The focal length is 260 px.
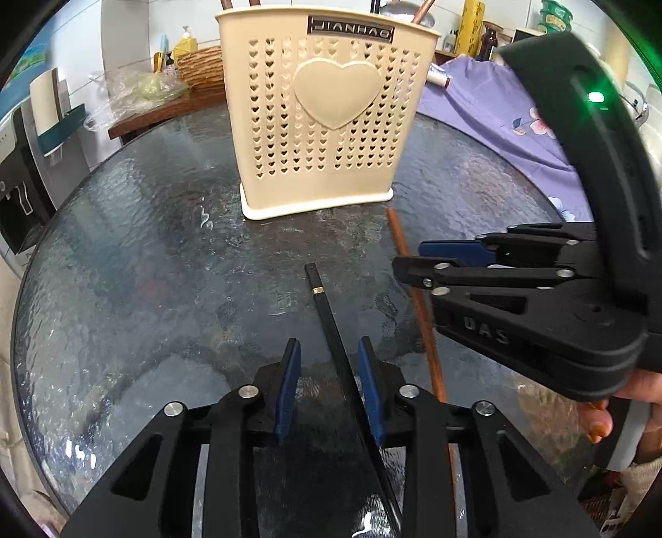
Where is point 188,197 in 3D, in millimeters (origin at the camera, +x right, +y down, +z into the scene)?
(-138, -79, 210)

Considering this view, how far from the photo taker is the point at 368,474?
97 millimetres

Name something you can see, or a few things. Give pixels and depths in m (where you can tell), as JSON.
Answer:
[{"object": "black chopstick", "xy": [326, 306], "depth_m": 0.148}, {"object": "cream holder", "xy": [326, 111], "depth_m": 0.135}, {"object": "glass table", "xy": [145, 269]}]

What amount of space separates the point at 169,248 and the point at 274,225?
88 mm

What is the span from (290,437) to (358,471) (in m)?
0.038

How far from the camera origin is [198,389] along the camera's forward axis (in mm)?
114

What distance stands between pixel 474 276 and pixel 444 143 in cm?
36.7

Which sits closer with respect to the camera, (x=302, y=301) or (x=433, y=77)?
(x=302, y=301)

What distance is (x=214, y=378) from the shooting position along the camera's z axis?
0.392 feet

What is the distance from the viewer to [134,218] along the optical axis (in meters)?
0.190

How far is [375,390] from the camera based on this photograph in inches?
3.10

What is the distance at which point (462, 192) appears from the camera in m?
0.253

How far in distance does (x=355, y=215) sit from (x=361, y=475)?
0.603 feet

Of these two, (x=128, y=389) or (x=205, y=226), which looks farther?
(x=205, y=226)

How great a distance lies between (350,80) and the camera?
0.120m

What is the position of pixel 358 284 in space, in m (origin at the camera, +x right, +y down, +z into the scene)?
(0.018, 0.004, 0.165)

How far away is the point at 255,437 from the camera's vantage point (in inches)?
2.41

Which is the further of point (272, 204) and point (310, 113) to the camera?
point (272, 204)
